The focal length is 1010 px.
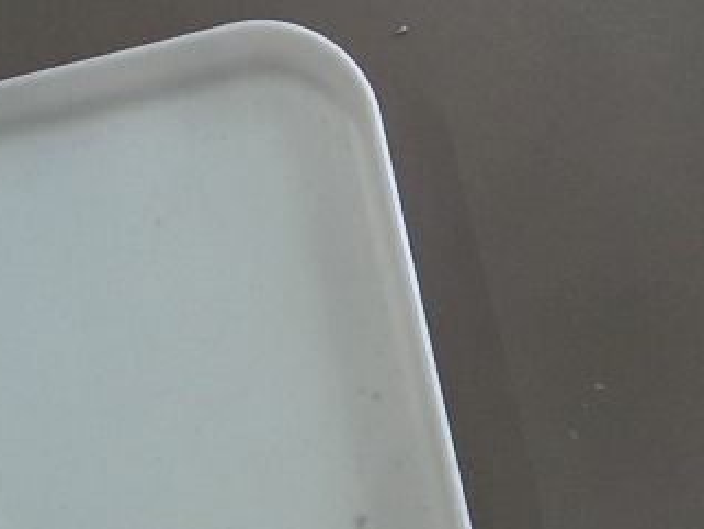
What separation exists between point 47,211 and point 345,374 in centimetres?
9.6

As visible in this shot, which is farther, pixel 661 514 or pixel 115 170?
pixel 115 170

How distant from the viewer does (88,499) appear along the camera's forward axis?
10.68 inches

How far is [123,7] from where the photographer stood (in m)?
0.29

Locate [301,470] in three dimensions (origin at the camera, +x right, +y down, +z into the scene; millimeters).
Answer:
(-13, 53, 264)

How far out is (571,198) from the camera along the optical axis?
267 mm

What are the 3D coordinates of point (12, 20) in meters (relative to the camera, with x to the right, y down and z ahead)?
(-0.100, -0.072, 0.297)

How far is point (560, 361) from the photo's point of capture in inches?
10.28

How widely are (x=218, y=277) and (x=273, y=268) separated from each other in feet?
0.05

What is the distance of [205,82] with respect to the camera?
28.3cm

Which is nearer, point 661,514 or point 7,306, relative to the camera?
point 661,514

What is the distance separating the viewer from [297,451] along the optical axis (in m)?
0.27

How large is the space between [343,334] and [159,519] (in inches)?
2.67

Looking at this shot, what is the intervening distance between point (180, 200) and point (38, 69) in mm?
60

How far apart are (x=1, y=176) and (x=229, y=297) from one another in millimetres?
76

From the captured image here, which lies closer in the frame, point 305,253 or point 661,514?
point 661,514

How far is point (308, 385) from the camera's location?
267 mm

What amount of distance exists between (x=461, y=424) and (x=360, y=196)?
0.215 feet

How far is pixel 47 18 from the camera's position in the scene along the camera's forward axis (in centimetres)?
29.6

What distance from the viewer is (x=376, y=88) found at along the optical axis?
0.28 m

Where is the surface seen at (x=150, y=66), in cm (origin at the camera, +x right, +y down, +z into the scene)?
(-5.7, -5.6, 28.5)
